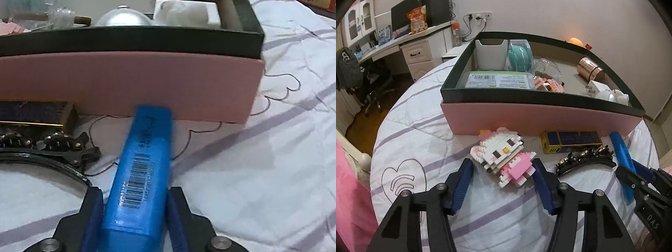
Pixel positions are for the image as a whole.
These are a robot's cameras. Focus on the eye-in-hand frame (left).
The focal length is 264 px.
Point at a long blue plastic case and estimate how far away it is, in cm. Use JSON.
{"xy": [140, 196], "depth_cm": 10.6}
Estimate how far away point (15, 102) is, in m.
0.157
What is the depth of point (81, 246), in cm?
7.7
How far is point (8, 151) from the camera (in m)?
0.138
